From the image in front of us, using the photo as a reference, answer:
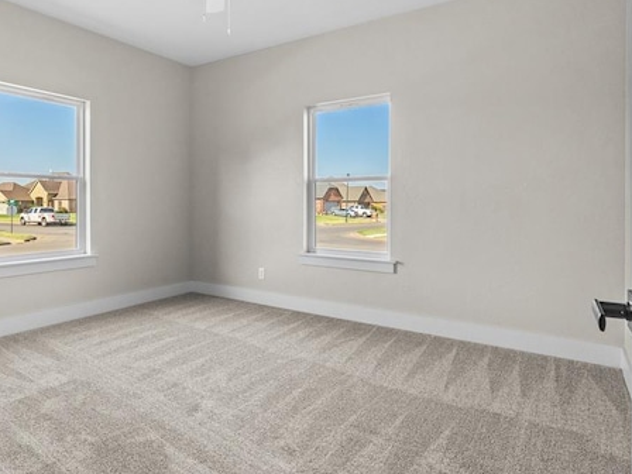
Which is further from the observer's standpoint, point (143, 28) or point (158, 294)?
point (158, 294)

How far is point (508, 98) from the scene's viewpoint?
3438 mm

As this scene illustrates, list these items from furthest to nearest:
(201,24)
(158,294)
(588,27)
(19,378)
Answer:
1. (158,294)
2. (201,24)
3. (588,27)
4. (19,378)

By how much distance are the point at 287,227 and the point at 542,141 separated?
239 centimetres

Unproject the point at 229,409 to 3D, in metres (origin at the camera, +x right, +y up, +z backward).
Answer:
(-0.48, -0.94, -2.36)

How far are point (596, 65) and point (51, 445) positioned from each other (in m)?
4.01

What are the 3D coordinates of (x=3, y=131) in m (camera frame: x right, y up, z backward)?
(-2.69, 0.90, -3.36)

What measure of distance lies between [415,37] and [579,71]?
4.15ft

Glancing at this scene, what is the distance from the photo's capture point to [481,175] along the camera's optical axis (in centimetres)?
357

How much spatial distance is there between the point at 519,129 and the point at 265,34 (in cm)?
247

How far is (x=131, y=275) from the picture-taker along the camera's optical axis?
447 cm

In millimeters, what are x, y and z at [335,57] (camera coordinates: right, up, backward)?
(173, 1762, -4140)

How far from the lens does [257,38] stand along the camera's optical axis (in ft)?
13.9

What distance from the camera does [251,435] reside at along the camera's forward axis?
2.12 meters

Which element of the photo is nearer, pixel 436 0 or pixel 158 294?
pixel 436 0

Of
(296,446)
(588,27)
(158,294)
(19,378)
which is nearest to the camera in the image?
(296,446)

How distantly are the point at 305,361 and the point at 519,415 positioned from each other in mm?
1324

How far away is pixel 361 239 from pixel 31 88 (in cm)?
331

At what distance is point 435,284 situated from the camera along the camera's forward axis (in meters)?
3.81

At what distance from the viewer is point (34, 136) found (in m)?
3.60

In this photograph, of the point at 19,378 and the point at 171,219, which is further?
the point at 171,219

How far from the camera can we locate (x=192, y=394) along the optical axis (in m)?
2.51

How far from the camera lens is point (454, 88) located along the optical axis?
143 inches
